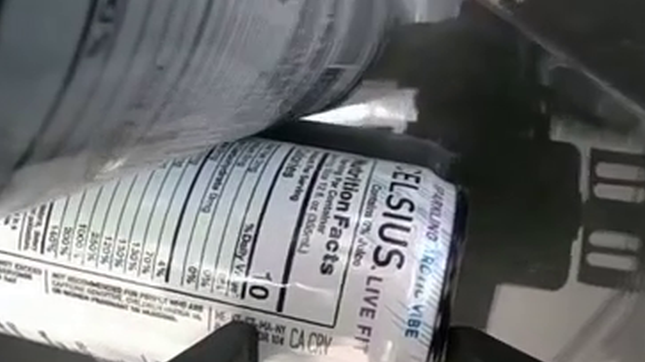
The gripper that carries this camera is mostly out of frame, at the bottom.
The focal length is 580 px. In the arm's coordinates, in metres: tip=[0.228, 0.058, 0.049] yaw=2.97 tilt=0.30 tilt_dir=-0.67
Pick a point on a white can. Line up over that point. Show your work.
White can: pixel (258, 267)
Where the gripper would land: (349, 355)
Error right in the image ≈ -0.016 m
Error up in the image ≈ 0.017 m
Image right, in the arm's axes = (cos(yaw), sin(yaw)) = (cos(2.97), sin(2.97)) = (-0.985, 0.171)
Image up, in the arm's axes = (-sin(yaw), cos(yaw)) = (-0.171, -0.985)
Move = error right × image right + error up × image up = -0.016 × (-0.985, 0.171) + 0.017 × (-0.171, -0.985) = (0.013, -0.019) m
Target = tip + move = (0.228, 0.058) + (0.013, -0.019) = (0.241, 0.039) m
Distance to move = √(0.013² + (-0.019)²) = 0.023 m
Already lined up (within 0.02 m)? 0.023 ≥ 0.02, so no
